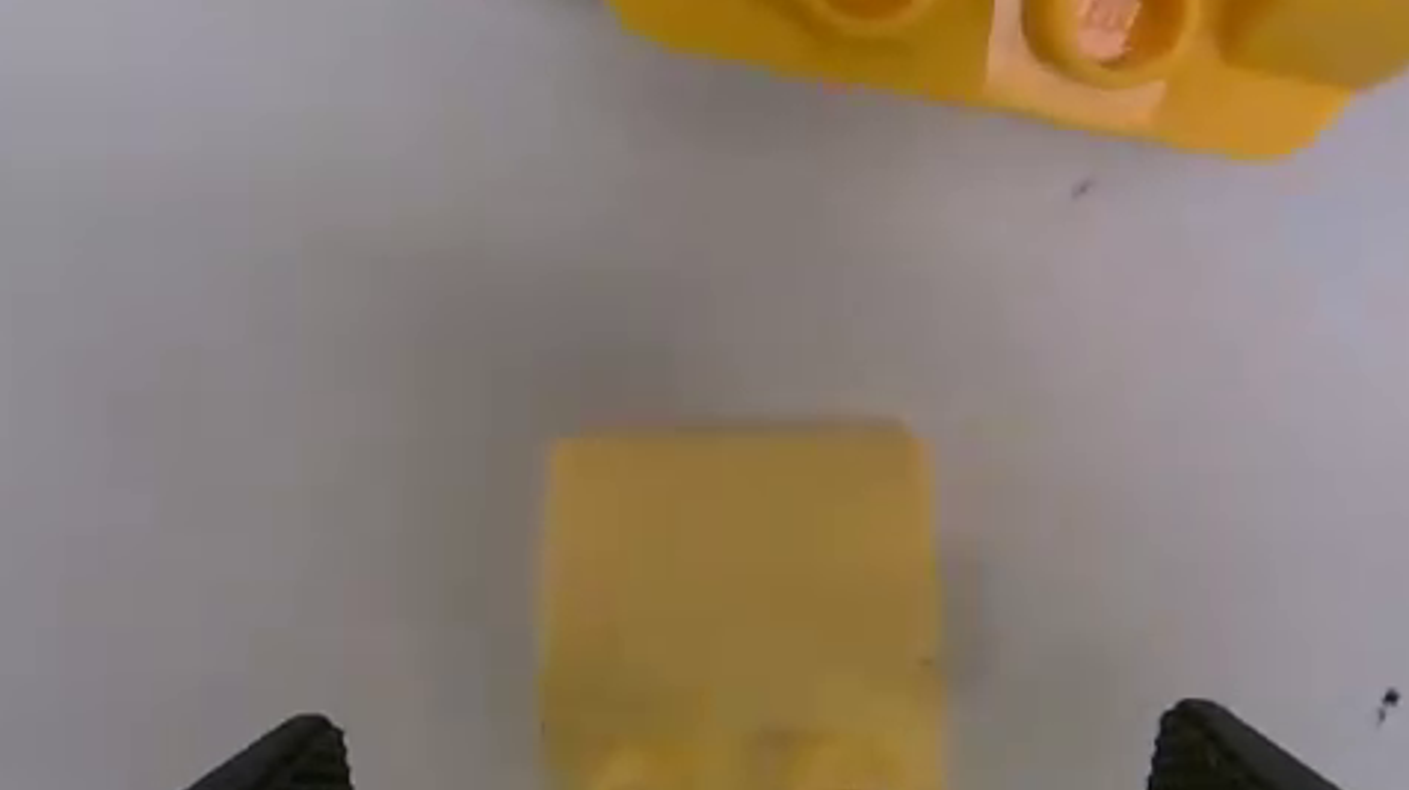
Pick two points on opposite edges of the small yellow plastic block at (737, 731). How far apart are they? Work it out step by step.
Real size ≈ 2.8 cm
Edge pixels: (546, 737), (940, 725)
Size in pixels = √((940 − 546)² + (737 − 725)²) = 394 px
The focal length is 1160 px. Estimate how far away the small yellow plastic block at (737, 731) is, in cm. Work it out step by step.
Distance = focal length × real size / size in pixels = 1160 × 2.8 / 394 = 8.2 cm
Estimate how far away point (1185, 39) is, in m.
0.072
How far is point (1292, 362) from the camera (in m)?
0.103
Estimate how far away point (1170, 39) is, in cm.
7.2
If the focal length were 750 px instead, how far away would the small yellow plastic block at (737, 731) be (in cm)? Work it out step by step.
Distance = focal length × real size / size in pixels = 750 × 2.8 / 394 = 5.3 cm
